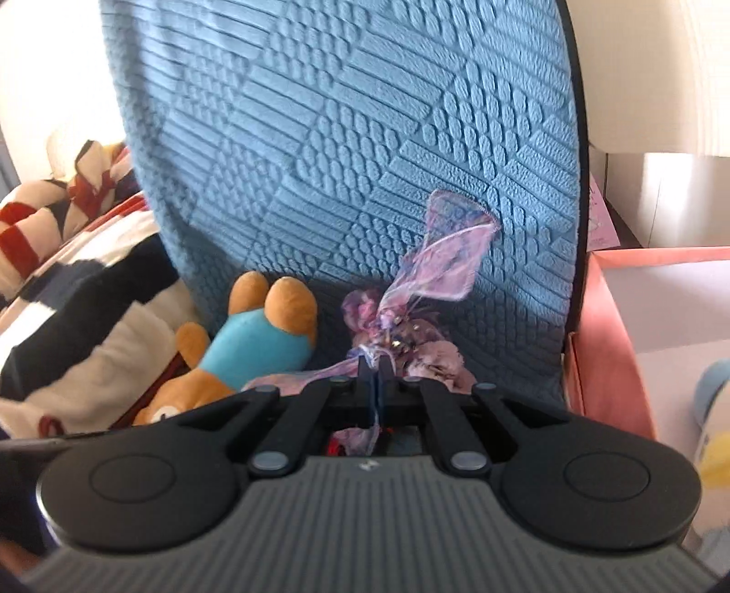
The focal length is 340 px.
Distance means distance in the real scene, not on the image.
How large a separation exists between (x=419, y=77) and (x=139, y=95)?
22.5 centimetres

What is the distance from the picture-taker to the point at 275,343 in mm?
240

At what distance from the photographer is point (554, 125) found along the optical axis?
148 mm

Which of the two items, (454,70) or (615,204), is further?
(615,204)

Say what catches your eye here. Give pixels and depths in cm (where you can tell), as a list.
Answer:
- pink box (639,328): 20.7 cm
- sheer purple ribbon bow (437,265)

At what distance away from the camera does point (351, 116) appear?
0.593ft

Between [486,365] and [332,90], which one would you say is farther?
[486,365]

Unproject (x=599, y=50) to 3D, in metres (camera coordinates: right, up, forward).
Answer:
(0.150, 0.156, 0.142)

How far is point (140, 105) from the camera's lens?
201 mm

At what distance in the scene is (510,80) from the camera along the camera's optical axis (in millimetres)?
144

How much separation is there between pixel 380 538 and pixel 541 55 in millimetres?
201

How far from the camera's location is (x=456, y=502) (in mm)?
47

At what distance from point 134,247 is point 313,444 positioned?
13.18 inches

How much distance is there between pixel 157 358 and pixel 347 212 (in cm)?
22.4

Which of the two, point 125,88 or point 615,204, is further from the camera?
point 615,204

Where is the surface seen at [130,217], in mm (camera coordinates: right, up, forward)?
(-317, 91, 356)

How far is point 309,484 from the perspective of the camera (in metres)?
0.05

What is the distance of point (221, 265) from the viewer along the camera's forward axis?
0.898 feet
